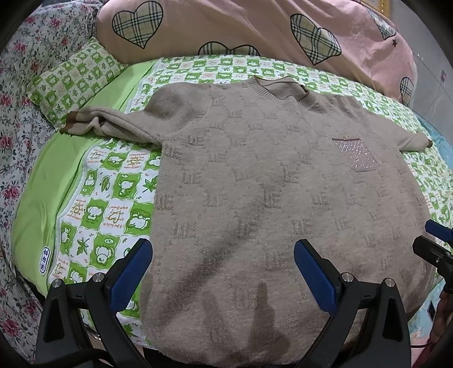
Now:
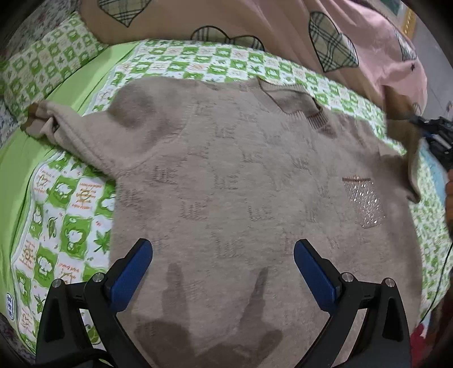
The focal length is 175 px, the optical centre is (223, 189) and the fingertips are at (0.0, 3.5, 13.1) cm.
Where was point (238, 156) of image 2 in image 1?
[245, 127]
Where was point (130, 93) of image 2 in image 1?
[163, 94]
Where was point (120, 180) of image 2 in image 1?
[165, 142]
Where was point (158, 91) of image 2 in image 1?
[183, 91]
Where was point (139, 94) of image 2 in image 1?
[170, 94]
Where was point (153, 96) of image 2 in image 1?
[181, 95]
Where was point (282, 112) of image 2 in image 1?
[277, 99]
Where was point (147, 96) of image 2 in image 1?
[176, 95]
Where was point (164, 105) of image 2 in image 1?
[189, 100]
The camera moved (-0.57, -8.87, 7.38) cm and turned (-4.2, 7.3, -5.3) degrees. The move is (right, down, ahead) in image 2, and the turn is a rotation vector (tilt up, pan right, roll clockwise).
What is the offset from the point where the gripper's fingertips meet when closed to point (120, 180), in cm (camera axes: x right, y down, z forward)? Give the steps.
Same point in image 1: (165, 142)
Lens distortion: large, but it mostly cancels out here
Corrected for the turn = (165, 142) rotated by (4.2, -7.3, 5.3) degrees = (143, 118)
Disparity in y = 118 - 180 = -62 px
Pixels from centre = 118 - 189 = -71 px
Depth = (focal length * move down - pixels from centre * move ahead) / disparity = (175 * (-8.87) - (-71) * 7.38) / (-62) = (-1552.25 - (-523.98)) / (-62) = -1028.27 / (-62) = 16.6 cm
Right of the camera: about -11.2 cm
Down from the camera: about -1.0 cm
From the fingertips = (right, down, depth) - fingertips = (-11.2, -1.0, 16.6) - (0.0, 3.5, 13.1) = (-11.2, -4.5, 3.5) cm
Between the fingers? no
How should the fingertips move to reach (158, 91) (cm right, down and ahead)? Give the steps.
Same point in image 1: (183, 91)
Lens distortion: too large to triangulate
Estimated depth: about 21.6 cm
Right of the camera: about -9.6 cm
Down from the camera: about -14.5 cm
From the fingertips = (right, down, depth) - fingertips = (-9.6, -14.5, 21.6) - (0.0, 3.5, 13.1) = (-9.6, -18.0, 8.5) cm
Between the fingers? no
